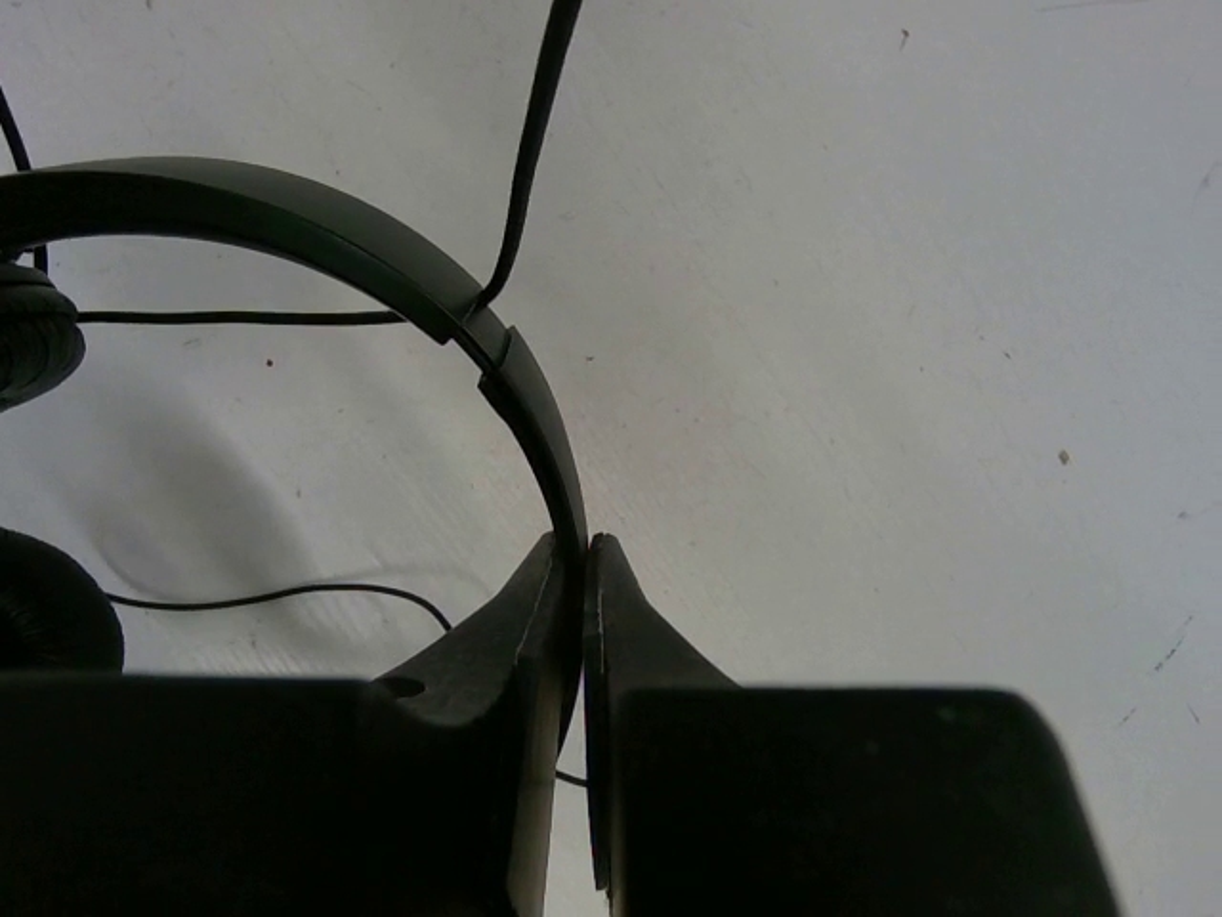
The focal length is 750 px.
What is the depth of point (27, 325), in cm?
12.5
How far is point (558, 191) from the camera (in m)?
0.303
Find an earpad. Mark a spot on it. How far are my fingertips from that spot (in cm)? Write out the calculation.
Where the fingertips would meet: at (579, 553), depth ≈ 14.9 cm
Earpad: at (41, 335), depth ≈ 12.8 cm
Ahead = object depth - fingertip depth = 12.8 - 14.9 = -2.1 cm
Right of the fingertips ≈ -9.2 cm
Down from the fingertips ≈ -4.0 cm
Total distance = √(ahead² + right² + down²) = √((-2.1)² + (-9.2)² + (-4.0)²) = 10.2 cm
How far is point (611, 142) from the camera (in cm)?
30.8
